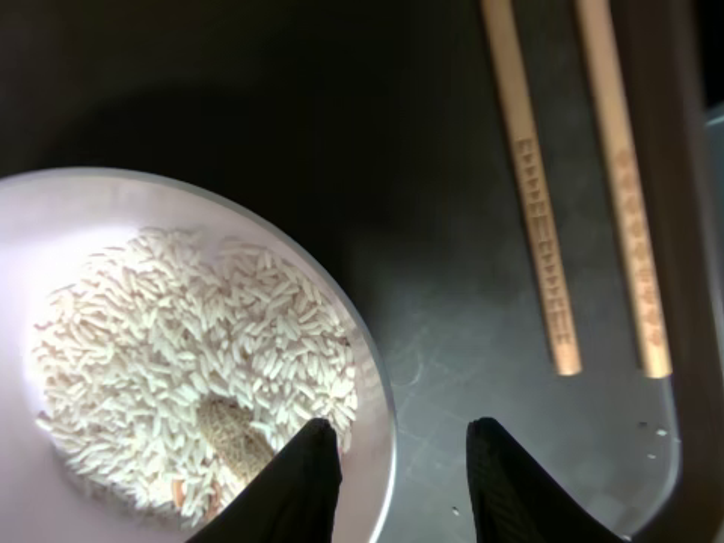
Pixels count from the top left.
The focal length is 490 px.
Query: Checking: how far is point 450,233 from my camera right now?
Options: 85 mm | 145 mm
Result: 145 mm
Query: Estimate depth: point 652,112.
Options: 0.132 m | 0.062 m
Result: 0.132 m
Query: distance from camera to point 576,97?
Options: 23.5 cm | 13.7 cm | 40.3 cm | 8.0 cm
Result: 13.7 cm
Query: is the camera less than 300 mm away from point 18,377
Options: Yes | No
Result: Yes
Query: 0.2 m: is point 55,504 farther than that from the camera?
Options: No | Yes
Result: No
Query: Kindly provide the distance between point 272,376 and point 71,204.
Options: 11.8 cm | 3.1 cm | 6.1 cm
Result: 6.1 cm
